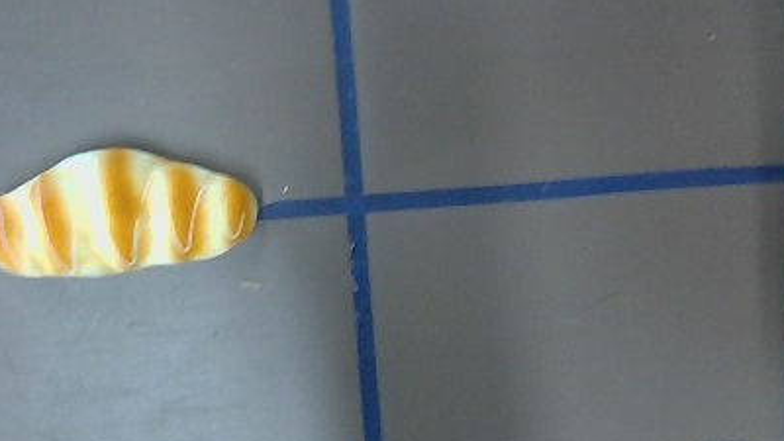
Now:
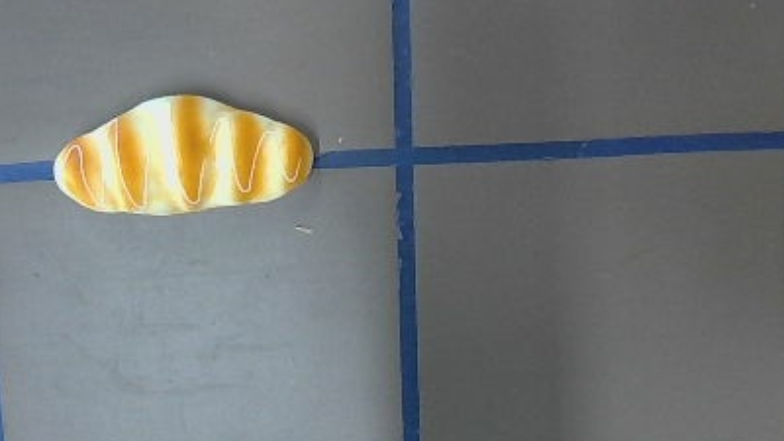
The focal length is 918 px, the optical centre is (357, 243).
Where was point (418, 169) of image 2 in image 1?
[371, 217]
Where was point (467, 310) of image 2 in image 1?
[429, 362]
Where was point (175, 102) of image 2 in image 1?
[102, 159]
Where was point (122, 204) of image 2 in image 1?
[49, 268]
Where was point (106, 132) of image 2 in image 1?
[27, 193]
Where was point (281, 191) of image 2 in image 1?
[224, 247]
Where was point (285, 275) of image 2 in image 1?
[232, 333]
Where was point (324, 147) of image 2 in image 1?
[269, 198]
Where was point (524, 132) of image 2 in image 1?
[483, 172]
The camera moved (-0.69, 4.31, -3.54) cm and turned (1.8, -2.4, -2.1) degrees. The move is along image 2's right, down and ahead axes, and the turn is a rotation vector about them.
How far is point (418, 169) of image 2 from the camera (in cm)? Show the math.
In image 1: (371, 217)
Lens distortion: small
Corrected for the turn = (371, 217) rotated by (-1.8, 2.4, 2.1) degrees = (410, 247)
Parallax in y = 247 − 169 = 78 px
Pixels from centre = 247 − 243 = 4 px
Depth = (focal length × move down − pixels from centre × move ahead) / parallax = (918 × 4.31 − 4 × (-3.54)) / 78 = (3956.58 − (-14.16)) / 78 = 3970.74 / 78 = 50.9 cm
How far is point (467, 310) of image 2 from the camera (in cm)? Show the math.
In image 1: (429, 362)
Lens distortion: small
Corrected for the turn = (429, 362) rotated by (-1.8, 2.4, 2.1) degrees = (463, 395)
Parallax in y = 395 − 310 = 85 px
Pixels from centre = 395 − 243 = 152 px
Depth = (focal length × move down − pixels from centre × move ahead) / parallax = (918 × 4.31 − 152 × (-3.54)) / 85 = (3956.58 − (-538.08)) / 85 = 4494.66 / 85 = 52.9 cm
